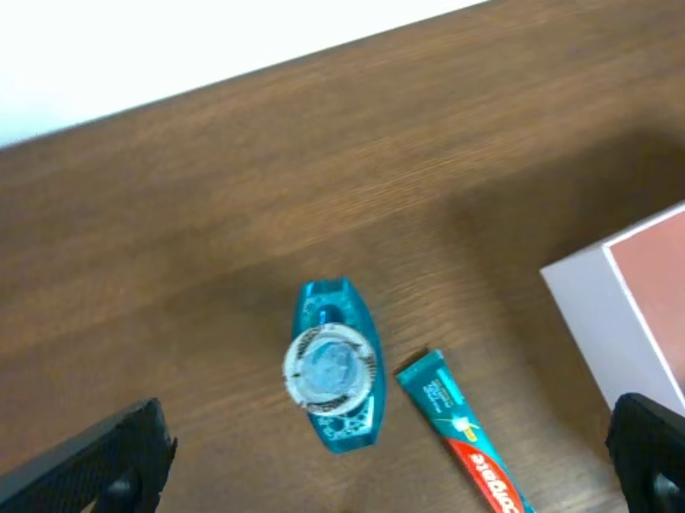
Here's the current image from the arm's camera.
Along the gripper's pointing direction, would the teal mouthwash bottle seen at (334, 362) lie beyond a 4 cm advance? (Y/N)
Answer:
Y
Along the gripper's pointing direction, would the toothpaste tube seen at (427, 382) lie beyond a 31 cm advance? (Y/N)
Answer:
N
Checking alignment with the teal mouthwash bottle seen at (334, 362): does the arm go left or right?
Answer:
Left
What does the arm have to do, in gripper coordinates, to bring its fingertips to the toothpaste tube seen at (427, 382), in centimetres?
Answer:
2.3 cm to the right, 14.7 cm down and 17.9 cm forward
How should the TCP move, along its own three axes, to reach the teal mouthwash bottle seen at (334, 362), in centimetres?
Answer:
2.0 cm to the left, 3.0 cm down and 5.6 cm forward
